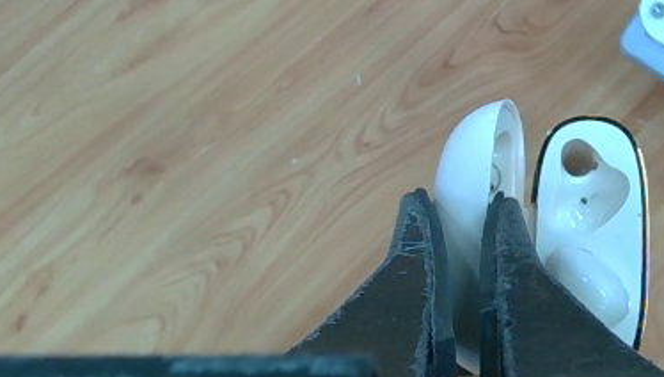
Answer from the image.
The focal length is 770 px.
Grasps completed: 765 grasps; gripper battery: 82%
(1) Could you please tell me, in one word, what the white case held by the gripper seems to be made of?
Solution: Plastic
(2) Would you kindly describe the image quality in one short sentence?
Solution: The photo is fairly evenly lit but slightly soft and low in resolution.
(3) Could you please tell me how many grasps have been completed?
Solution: 765 grasps
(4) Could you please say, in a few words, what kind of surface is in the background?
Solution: A surface with a wood-grain pattern
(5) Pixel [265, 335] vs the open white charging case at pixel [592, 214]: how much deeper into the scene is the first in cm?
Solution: 30.7 cm
